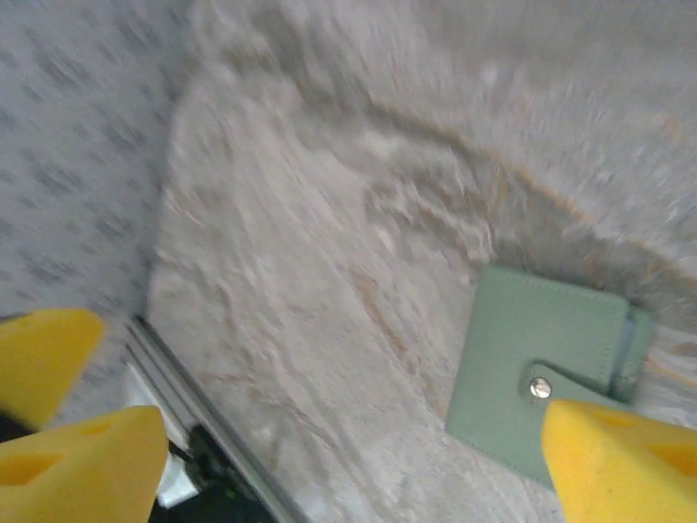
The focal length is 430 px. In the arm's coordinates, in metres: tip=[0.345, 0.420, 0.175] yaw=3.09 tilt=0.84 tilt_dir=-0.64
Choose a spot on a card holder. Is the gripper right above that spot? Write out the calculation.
Card holder: pixel (539, 372)
Where the gripper would land: (566, 326)
Offset right in the image ~ -0.010 m
Offset up in the image ~ -0.023 m
Image right, in the arm's axes = (cos(yaw), sin(yaw)) = (cos(3.09), sin(3.09)) = (-0.999, 0.052)
Image up, in the arm's axes = (-sin(yaw), cos(yaw)) = (-0.052, -0.999)
Move = offset right * image right + offset up * image up = -0.010 * (-0.999, 0.052) + (-0.023) * (-0.052, -0.999) = (0.011, 0.022) m
Goal = tip + move = (0.345, 0.420) + (0.011, 0.022) = (0.356, 0.442) m
Length of the move = sqrt(0.011**2 + 0.022**2) = 0.025 m
Lined up (within 0.02 m)? 0.025 >= 0.02, so no
